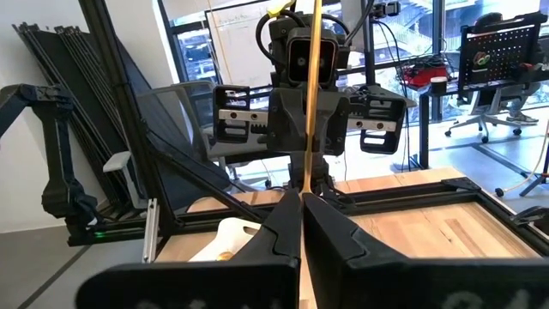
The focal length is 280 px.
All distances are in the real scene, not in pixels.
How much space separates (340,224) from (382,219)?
1.956ft

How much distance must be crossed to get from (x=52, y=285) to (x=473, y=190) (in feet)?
7.92

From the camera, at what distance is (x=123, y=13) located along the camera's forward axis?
2933mm

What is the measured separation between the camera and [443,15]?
312.7 cm

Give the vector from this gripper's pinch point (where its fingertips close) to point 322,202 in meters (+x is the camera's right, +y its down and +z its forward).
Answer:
(0.004, -0.002, -0.015)

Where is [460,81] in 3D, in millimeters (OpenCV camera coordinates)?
(1297, -527, 1986)

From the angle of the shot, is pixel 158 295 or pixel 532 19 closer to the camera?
pixel 158 295

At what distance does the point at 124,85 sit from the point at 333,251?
0.63m

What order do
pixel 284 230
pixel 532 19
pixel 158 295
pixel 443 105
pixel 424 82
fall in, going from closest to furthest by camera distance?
1. pixel 158 295
2. pixel 284 230
3. pixel 532 19
4. pixel 424 82
5. pixel 443 105

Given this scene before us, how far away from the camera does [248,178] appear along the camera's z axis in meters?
2.68

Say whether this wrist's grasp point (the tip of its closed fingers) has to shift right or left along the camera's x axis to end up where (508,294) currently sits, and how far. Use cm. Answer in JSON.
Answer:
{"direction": "right", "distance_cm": 2.0}

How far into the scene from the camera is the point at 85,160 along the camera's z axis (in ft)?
9.00

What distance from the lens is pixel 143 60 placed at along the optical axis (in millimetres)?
3098

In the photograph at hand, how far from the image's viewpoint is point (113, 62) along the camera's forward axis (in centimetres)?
55.4

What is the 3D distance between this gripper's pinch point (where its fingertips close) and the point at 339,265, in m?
0.05

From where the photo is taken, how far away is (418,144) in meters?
2.76

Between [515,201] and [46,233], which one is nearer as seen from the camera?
[515,201]

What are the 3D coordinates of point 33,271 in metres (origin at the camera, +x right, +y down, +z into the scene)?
(-1.795, 0.855, 2.009)

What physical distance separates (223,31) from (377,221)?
2885mm

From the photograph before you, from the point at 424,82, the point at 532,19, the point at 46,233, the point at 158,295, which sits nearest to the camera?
the point at 158,295

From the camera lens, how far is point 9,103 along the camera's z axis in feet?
1.77

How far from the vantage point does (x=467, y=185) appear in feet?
2.11

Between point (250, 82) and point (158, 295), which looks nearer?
point (158, 295)

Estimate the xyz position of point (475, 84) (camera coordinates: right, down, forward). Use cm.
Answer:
(138.7, -49.5, 195.4)

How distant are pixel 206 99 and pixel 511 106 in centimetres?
319.6

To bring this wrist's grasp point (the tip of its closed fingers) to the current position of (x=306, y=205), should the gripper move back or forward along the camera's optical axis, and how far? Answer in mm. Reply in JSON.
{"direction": "back", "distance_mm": 19}

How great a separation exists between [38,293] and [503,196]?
3.23 m
